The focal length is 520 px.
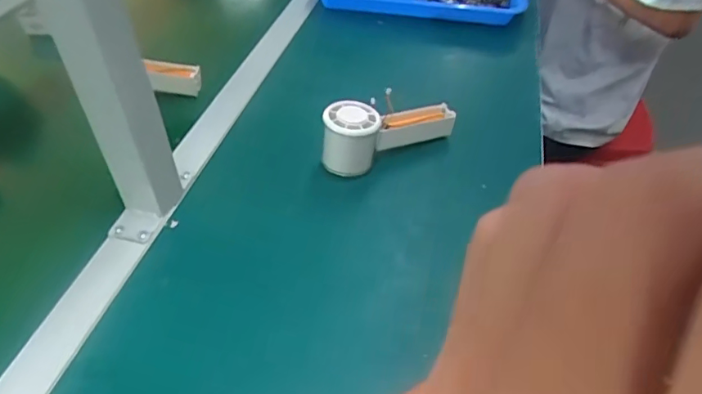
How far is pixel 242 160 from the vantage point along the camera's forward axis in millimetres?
555

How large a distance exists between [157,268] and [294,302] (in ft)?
0.408

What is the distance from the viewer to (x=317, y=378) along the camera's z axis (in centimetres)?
40.5

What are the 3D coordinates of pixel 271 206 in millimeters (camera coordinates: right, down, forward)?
(-79, 9, 513)

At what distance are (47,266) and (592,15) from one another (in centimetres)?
95.8

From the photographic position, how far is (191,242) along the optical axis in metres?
0.479

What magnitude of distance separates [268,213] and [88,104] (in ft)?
0.602

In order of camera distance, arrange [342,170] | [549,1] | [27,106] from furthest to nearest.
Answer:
[27,106] > [549,1] > [342,170]

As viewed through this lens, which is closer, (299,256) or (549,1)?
(299,256)

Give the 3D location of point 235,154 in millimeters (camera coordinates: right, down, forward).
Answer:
(-125, -47, 561)

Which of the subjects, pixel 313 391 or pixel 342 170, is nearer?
pixel 313 391

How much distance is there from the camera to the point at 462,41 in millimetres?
727

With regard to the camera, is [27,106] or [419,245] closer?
[419,245]

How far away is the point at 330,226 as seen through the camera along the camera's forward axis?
0.494 metres

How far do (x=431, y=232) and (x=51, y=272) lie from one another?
643 mm

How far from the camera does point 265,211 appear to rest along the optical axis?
1.673 ft

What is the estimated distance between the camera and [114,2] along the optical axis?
0.381m

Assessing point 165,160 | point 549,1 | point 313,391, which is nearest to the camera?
point 313,391

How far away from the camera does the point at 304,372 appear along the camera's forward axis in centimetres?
40.7

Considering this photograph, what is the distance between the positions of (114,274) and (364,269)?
0.221 meters

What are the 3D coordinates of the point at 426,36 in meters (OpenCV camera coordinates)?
(0.107, -0.227, 0.730)

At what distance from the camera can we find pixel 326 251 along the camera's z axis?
1.577ft

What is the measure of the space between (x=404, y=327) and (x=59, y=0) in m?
0.350
